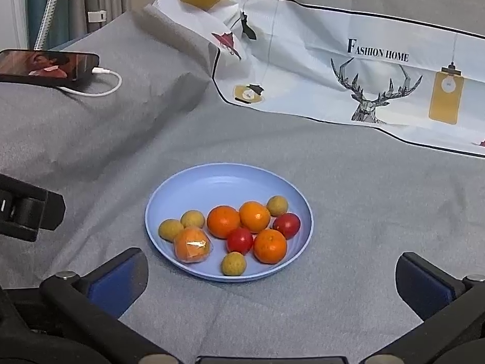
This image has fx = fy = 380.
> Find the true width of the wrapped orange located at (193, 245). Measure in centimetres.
3.9 centimetres
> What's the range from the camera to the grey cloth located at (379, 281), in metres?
0.397 metres
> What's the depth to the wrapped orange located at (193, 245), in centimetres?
37.9 centimetres
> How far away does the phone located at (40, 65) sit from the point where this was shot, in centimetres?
39.8 centimetres
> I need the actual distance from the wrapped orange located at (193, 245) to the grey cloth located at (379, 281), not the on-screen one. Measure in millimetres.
204 millimetres
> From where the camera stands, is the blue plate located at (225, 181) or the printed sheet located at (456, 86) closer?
the blue plate
